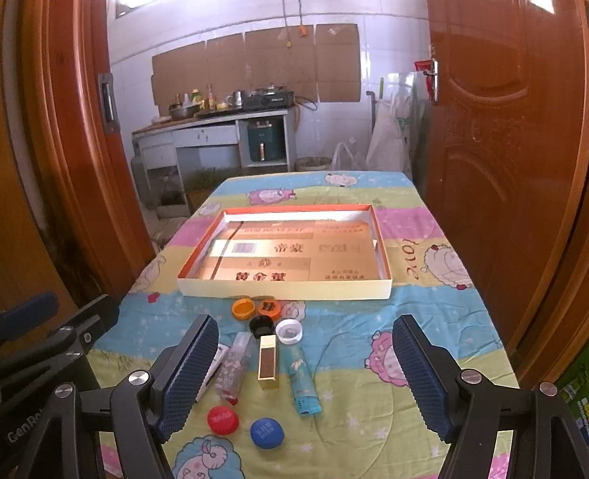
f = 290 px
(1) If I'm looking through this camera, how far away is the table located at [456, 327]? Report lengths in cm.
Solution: 30.1 centimeters.
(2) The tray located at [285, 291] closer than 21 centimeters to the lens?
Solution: Nope.
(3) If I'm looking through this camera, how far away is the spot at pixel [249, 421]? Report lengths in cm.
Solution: 23.4 centimeters.
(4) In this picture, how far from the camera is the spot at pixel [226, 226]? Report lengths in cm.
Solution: 57.0 centimeters.
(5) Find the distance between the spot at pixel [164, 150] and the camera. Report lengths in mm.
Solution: 1899 millimeters.
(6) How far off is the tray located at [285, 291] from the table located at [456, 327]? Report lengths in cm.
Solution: 22.5 centimeters.
